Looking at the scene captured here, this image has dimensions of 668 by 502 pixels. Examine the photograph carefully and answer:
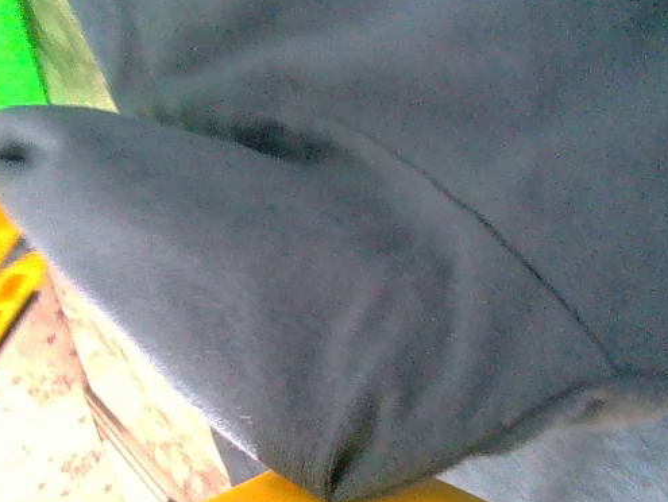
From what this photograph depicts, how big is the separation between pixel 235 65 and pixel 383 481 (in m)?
0.132

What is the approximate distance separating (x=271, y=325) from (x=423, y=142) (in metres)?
0.054

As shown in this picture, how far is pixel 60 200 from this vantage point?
125mm

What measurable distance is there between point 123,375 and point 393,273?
37.1 cm

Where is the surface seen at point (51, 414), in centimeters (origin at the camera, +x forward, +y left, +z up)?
(58.8, 32.4, -18.8)

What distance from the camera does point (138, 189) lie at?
0.416ft

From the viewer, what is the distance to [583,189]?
98 mm

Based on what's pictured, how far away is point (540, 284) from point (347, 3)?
0.077m

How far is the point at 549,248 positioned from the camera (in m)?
0.107

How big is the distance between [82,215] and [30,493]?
625 millimetres

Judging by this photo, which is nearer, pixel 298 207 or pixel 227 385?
pixel 227 385

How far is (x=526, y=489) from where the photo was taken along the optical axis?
0.439 feet

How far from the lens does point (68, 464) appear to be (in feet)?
2.025

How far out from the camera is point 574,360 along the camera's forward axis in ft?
0.350

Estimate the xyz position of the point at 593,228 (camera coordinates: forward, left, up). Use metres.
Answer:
(0.099, -0.049, 0.004)

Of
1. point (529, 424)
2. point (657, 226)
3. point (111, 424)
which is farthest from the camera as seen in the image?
point (111, 424)

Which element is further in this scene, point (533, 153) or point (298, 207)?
point (298, 207)

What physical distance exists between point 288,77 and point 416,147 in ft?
0.153

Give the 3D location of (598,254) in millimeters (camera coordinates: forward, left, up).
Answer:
(100, -50, -1)

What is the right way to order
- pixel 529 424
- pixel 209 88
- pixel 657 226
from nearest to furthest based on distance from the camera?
pixel 657 226 < pixel 529 424 < pixel 209 88

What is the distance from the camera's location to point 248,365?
10.6 centimetres

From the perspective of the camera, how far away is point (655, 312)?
0.096 m

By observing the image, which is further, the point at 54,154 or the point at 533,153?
the point at 54,154
